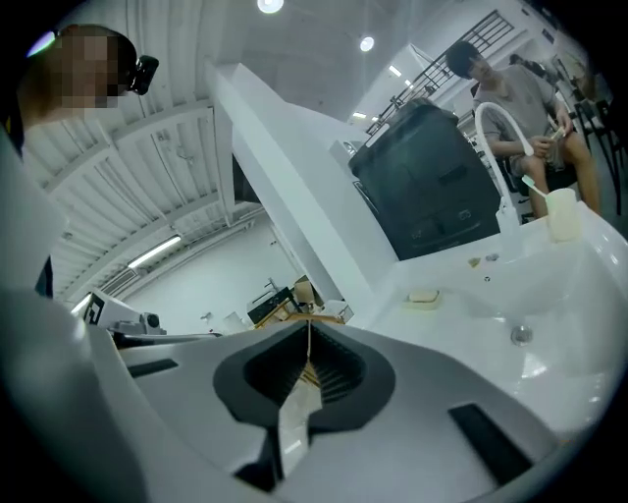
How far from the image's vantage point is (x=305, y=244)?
4.540 feet

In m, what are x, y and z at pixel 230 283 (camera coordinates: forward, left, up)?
(3.550, 2.198, -0.869)

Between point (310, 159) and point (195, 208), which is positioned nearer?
point (310, 159)

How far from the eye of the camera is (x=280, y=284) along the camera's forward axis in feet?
13.007

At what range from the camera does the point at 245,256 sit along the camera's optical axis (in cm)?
383.6

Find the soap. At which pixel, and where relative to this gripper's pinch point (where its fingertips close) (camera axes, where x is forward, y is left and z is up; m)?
(425, 296), offset (0.264, -0.337, -0.083)

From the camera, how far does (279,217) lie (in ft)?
4.604

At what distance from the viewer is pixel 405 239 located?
65.4 cm

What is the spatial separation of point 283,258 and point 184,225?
2.578 meters

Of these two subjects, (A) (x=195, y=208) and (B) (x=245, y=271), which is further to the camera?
(B) (x=245, y=271)

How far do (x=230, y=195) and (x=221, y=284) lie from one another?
234.0cm

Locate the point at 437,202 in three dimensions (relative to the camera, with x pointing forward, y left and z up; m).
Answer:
(0.471, -0.483, 0.186)

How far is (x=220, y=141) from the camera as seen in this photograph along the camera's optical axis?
4.199 ft

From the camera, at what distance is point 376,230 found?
1.952 ft

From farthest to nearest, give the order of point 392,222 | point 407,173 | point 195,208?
1. point 195,208
2. point 392,222
3. point 407,173

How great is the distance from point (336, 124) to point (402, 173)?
2.342 metres

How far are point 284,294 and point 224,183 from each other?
6.309 feet

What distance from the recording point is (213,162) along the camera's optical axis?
158.7 cm
